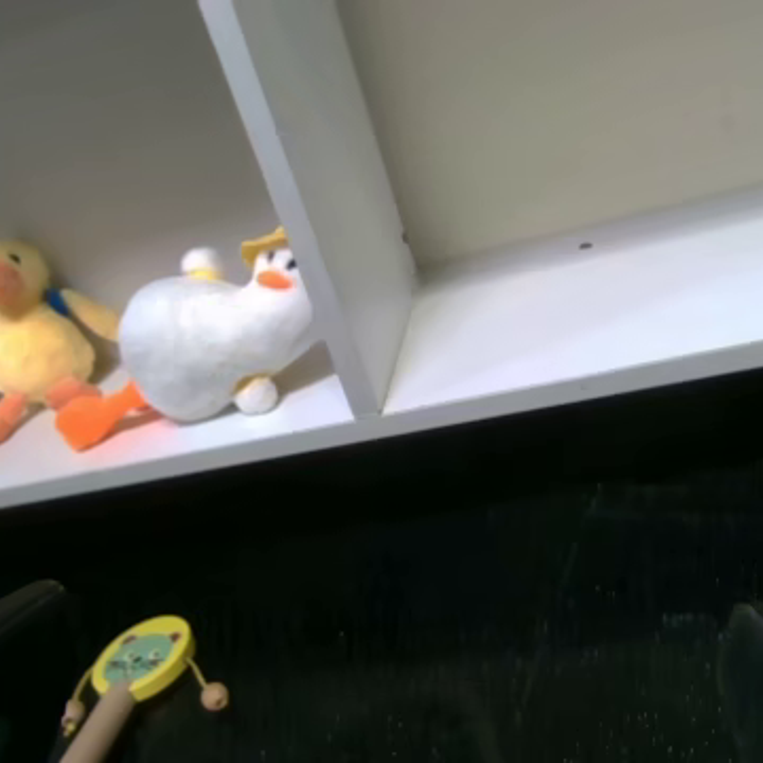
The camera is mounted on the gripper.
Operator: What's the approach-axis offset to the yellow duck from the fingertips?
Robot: 0.323 meters
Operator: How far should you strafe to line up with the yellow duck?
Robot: 0.242 meters left
